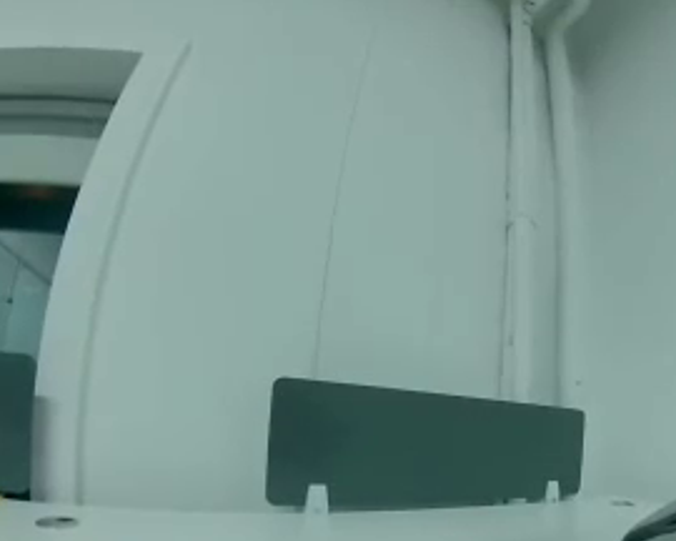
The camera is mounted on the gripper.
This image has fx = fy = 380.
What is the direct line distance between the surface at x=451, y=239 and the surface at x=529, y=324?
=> Approximately 32.5 cm.
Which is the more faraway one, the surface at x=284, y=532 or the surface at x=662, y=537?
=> The surface at x=284, y=532 is farther.
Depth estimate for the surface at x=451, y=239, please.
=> 107.2 cm, roughly.
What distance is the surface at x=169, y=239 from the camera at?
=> Looks like 88.1 cm.
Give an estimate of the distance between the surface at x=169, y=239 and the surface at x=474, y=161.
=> roughly 88.7 cm
